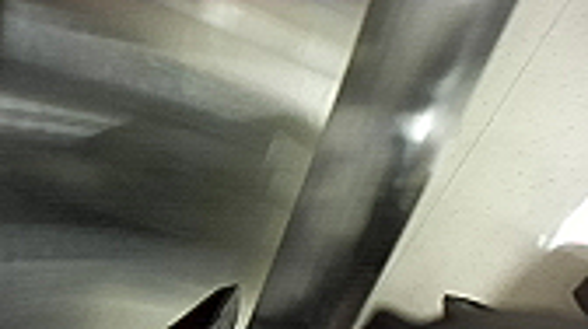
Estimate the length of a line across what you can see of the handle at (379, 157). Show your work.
Real size ≈ 4.4 cm
Opposite edges: (327, 131), (424, 179)
Size in the image = √((424 - 327)² + (179 - 131)²) = 108 px
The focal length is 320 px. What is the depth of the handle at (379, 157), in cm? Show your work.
Depth = focal length × real size / size in the image = 320 × 4.4 / 108 = 13.0 cm
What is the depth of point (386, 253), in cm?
13.8
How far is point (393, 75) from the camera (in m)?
0.12
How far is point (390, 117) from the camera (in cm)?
12.2
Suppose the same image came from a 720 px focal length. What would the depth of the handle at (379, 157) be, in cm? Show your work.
Depth = focal length × real size / size in the image = 720 × 4.4 / 108 = 29.3 cm
